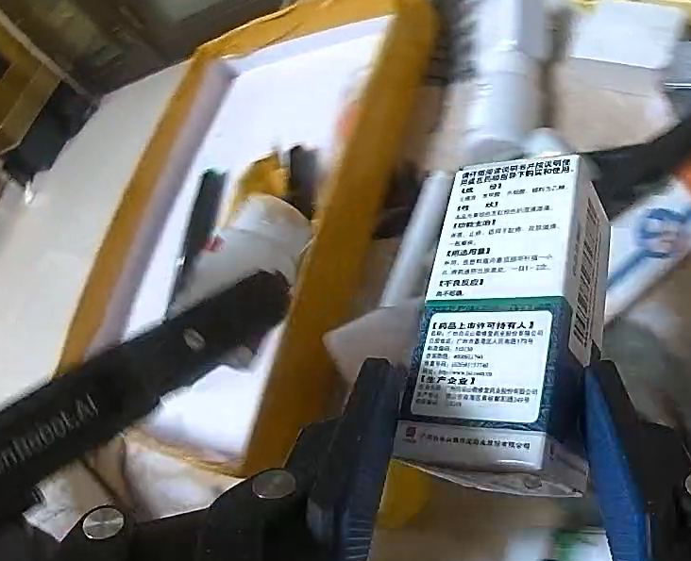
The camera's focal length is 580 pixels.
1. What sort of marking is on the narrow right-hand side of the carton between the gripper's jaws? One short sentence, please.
There is a barcode printed on that side.
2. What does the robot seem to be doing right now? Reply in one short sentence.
It seems to be gripping a small printed carton and moving it among other items.
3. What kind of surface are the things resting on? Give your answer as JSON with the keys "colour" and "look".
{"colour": "pale beige or whitish", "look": "smooth but blurry"}
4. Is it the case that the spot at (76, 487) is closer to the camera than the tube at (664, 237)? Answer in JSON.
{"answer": false}
